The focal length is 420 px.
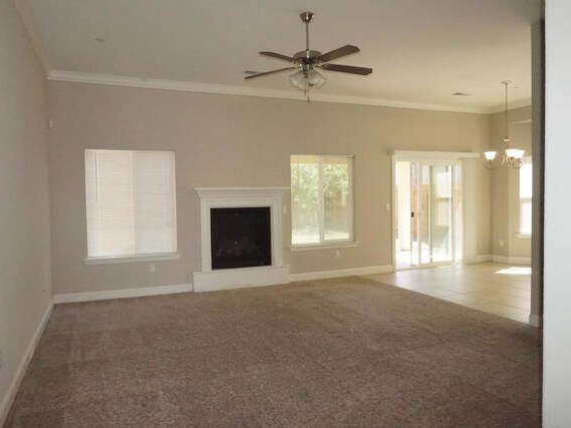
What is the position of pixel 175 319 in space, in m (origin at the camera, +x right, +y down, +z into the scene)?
(-1.28, 1.22, 4.89)

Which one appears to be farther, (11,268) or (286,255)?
(286,255)

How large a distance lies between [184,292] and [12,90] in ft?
12.3

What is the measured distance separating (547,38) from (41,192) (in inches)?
200

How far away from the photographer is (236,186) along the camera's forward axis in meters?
6.67

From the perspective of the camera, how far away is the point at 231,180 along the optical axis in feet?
21.8

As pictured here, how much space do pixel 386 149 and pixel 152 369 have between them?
232 inches

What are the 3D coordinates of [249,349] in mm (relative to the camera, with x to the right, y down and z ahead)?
(-334, 1249, 3906)

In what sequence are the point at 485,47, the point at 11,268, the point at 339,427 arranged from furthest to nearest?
the point at 485,47
the point at 11,268
the point at 339,427

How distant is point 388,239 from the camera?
8.01m

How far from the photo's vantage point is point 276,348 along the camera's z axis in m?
3.92

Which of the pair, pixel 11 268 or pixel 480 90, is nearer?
pixel 11 268

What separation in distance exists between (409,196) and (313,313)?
4.60 m

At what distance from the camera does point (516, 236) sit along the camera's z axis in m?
8.84

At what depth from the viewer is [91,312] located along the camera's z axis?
5.19 m

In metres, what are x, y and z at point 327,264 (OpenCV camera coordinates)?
(0.73, 0.88, 7.44)

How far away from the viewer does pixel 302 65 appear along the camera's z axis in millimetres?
3710

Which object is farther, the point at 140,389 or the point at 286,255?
the point at 286,255

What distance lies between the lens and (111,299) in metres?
5.88

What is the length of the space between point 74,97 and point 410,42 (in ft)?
14.4

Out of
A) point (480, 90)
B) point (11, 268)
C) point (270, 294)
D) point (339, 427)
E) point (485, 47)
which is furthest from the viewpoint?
point (480, 90)

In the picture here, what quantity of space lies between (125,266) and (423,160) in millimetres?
5834

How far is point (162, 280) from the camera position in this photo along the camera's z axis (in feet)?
20.5
